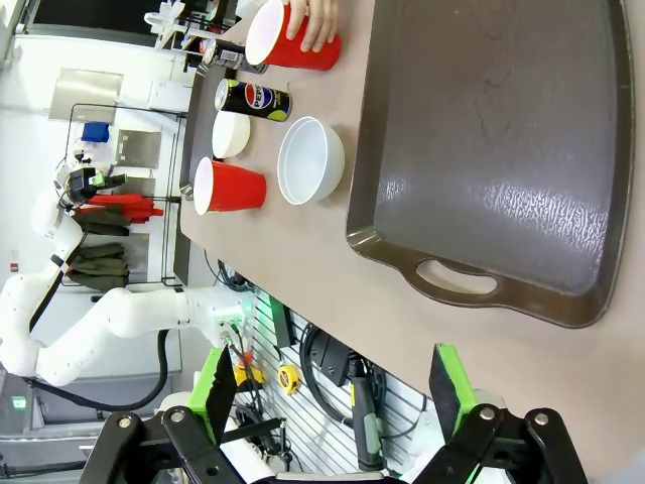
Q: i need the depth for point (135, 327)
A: roughly 33.3 in
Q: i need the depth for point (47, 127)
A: roughly 106.9 in
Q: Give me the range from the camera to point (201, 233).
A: roughly 36.0 in
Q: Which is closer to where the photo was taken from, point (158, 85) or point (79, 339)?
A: point (79, 339)
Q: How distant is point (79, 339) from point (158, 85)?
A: roughly 127.1 in
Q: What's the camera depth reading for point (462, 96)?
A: roughly 12.3 in
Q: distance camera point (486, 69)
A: roughly 11.3 in
